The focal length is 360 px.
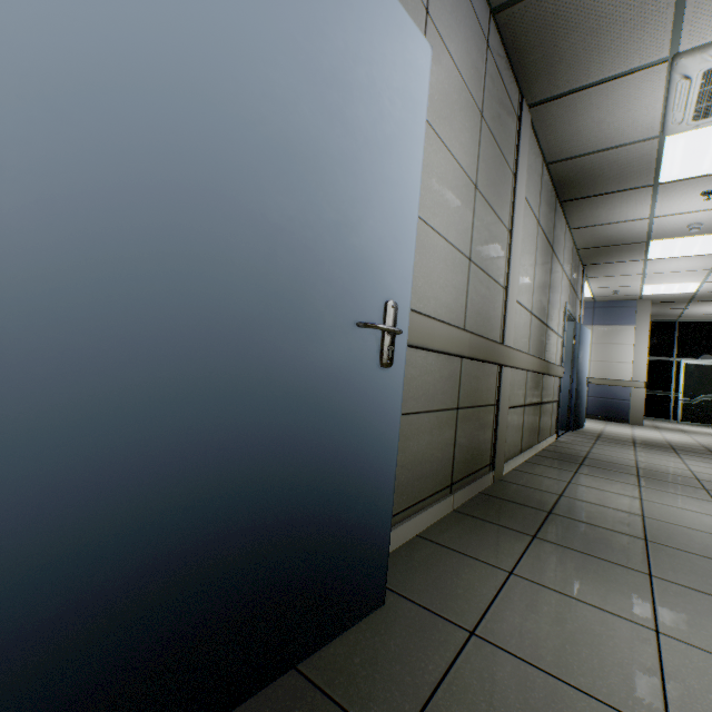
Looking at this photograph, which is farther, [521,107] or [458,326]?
[521,107]

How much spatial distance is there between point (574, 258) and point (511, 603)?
6.53 metres

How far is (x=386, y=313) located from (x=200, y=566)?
2.74ft

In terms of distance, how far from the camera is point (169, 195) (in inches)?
26.7

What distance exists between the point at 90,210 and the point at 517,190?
3303mm

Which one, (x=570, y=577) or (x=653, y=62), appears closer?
(x=570, y=577)

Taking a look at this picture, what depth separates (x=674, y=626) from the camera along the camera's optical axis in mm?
1322

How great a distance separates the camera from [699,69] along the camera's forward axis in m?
2.59

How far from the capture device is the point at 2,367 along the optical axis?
1.71 feet

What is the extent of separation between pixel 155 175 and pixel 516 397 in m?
3.58

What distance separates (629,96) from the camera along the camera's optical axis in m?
2.95

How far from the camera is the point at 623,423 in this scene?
9.39 meters

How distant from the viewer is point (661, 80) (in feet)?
9.11

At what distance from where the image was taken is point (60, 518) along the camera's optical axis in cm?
58

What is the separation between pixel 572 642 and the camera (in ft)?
3.92

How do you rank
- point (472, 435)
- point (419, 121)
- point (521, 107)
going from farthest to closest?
point (521, 107) > point (472, 435) > point (419, 121)

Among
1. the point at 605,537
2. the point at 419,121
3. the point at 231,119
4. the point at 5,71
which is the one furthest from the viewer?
the point at 605,537

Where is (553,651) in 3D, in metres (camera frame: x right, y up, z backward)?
(0.64, -0.95, -1.15)

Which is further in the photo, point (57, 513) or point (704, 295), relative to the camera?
point (704, 295)

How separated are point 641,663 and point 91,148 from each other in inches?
77.0

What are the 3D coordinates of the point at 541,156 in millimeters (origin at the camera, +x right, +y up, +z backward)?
(1994, 2150, -3832)

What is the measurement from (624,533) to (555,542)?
0.57 m

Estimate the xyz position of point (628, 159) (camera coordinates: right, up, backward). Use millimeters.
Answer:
(2873, 2074, -3760)
